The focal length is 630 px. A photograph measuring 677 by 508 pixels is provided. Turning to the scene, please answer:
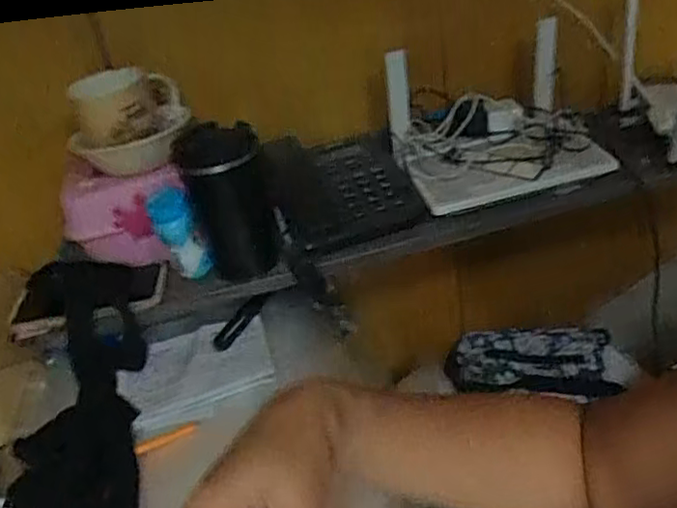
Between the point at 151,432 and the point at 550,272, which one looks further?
the point at 550,272

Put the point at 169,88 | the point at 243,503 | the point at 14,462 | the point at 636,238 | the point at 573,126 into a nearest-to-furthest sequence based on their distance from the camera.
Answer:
the point at 243,503 < the point at 14,462 < the point at 169,88 < the point at 573,126 < the point at 636,238

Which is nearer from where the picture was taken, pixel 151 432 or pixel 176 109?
pixel 151 432

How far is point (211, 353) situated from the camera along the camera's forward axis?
64.3cm

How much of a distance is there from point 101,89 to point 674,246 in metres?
0.94

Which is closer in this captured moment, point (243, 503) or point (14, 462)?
point (243, 503)

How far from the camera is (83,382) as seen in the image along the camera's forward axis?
2.008 ft

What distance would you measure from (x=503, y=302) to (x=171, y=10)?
74.1 centimetres

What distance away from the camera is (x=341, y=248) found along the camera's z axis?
2.258ft

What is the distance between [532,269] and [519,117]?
30.2cm

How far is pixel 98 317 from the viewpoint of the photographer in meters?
0.65

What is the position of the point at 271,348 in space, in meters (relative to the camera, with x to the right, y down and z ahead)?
(-0.071, 0.100, 0.663)

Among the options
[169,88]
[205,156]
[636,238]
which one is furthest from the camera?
[636,238]

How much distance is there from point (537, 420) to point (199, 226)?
0.42 m

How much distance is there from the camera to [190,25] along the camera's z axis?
0.62m

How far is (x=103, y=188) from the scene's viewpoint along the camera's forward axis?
0.70 m

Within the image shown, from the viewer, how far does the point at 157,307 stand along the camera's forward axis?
26.40 inches

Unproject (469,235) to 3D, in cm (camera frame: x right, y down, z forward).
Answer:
(15.2, -2.2, 72.3)

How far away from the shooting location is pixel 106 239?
70.3 centimetres

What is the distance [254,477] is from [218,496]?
0.02 meters

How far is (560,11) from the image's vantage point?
2.461 ft

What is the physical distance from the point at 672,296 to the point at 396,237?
0.71 m

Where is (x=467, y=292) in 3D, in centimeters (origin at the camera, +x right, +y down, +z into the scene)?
(21.0, 6.2, 101.1)
